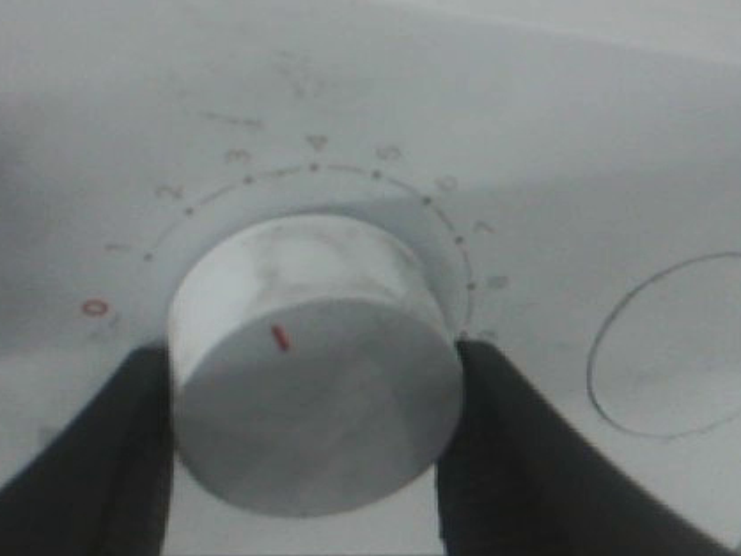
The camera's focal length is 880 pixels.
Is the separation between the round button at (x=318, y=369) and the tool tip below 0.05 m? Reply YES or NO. YES
